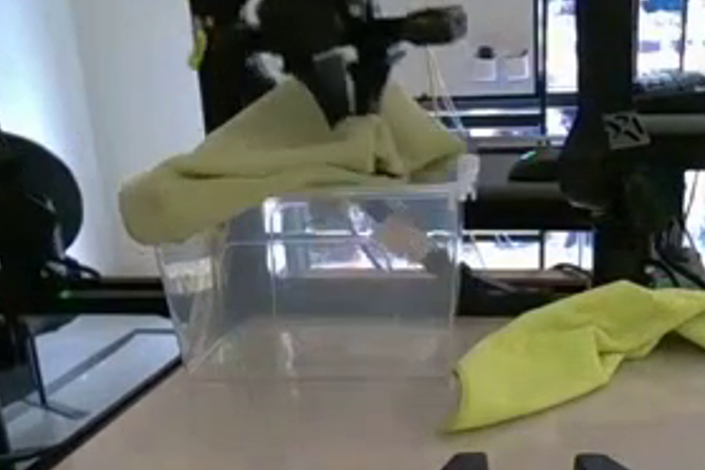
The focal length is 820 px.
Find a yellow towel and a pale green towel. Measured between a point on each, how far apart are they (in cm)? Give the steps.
Yellow towel: at (276, 155), depth ≈ 56.9 cm
Pale green towel: at (544, 360), depth ≈ 60.7 cm
Offset across the image ≈ 23.7 cm
Depth offset = 60.7 - 56.9 = 3.8 cm
Distance = √(offset across the image² + depth offset²) = √(23.7² + 3.8²) = 24.0 cm
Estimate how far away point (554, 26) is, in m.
3.472
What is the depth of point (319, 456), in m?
0.523
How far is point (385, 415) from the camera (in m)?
0.577
